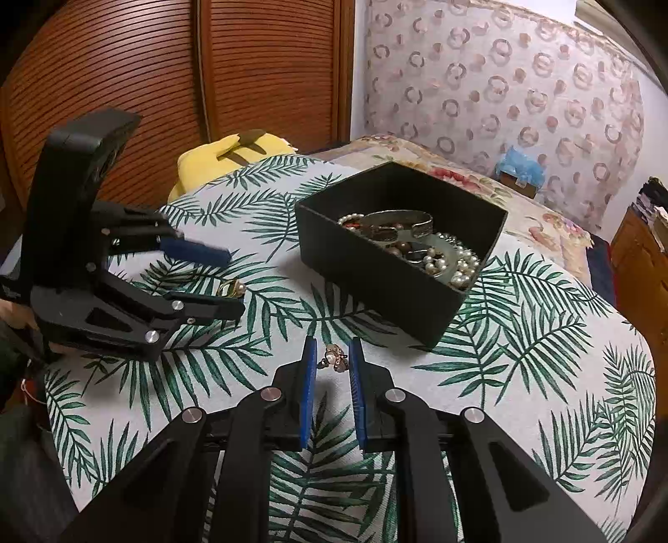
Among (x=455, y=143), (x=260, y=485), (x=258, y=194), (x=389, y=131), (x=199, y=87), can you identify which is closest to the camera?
(x=260, y=485)

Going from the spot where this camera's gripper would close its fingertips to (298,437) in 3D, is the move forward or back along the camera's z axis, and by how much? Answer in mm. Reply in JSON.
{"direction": "back", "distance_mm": 63}

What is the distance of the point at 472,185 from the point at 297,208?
1.13 meters

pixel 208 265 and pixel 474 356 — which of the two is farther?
pixel 208 265

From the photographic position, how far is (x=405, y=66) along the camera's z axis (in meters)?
1.43

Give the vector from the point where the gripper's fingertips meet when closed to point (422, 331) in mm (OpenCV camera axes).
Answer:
(56, -5, 25)

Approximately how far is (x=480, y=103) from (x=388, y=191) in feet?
6.23

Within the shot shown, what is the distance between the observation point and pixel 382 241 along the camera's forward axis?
0.20m

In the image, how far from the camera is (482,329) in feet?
0.55

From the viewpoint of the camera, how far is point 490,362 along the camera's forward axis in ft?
0.49

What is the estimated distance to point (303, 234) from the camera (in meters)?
0.19

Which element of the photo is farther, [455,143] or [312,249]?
[455,143]

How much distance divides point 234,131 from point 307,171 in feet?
2.19

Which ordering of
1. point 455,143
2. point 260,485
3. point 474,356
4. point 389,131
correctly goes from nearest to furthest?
point 260,485
point 474,356
point 455,143
point 389,131

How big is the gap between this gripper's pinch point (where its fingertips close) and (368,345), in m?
0.04

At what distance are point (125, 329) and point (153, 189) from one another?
0.83m

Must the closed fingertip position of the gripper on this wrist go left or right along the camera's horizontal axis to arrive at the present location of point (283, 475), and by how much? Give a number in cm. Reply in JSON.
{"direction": "left", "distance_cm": 2.7}

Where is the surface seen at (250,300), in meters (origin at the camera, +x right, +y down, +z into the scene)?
(-0.063, 0.014, 0.188)

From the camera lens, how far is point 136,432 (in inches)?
4.28

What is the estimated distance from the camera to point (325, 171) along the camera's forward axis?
34.7 centimetres

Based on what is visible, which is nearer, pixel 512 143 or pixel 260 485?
pixel 260 485

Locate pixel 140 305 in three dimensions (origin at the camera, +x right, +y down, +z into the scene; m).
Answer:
(-0.104, 0.013, 0.110)

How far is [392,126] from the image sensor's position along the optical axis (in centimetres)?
187.3

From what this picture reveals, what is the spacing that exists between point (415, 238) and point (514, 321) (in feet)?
0.36

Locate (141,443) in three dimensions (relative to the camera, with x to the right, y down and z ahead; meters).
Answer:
(-0.122, 0.103, 0.105)

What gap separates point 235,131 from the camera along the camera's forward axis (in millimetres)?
788

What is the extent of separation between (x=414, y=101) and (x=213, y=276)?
2.14 meters
